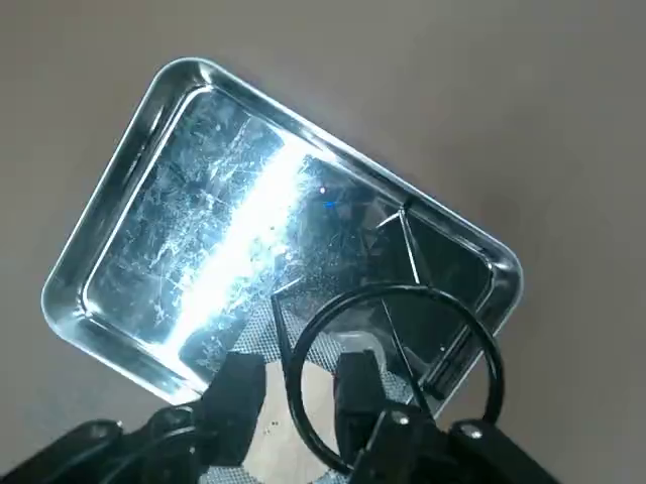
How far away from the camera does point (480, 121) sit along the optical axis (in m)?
0.25

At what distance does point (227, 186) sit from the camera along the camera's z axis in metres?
0.26

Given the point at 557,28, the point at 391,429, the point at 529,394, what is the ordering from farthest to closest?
the point at 529,394, the point at 557,28, the point at 391,429

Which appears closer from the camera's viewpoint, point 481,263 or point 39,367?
point 481,263

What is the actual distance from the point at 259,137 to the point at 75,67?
0.13m

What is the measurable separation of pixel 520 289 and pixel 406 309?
0.07m

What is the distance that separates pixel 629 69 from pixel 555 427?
0.24 m

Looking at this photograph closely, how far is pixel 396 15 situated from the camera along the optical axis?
24.6 centimetres

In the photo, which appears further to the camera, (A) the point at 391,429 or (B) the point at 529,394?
(B) the point at 529,394

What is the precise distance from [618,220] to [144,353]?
33.6cm

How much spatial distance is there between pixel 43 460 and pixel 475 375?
255mm

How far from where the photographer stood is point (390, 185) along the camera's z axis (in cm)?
25.4

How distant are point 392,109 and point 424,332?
0.15m

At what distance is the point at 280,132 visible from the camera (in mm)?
256

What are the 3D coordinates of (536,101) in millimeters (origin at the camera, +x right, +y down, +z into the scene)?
(136, -94, 250)

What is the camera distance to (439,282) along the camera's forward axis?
264mm

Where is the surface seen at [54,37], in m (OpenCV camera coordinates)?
(-0.179, -0.137, 0.255)

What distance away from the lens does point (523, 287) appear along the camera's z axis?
26.3 centimetres

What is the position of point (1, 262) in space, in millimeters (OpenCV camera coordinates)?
(-230, 12, 274)

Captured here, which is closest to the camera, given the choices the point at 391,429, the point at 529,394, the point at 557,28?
the point at 391,429

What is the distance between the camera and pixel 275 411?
26.2 cm

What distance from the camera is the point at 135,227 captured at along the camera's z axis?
267mm

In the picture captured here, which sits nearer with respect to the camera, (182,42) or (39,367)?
(182,42)
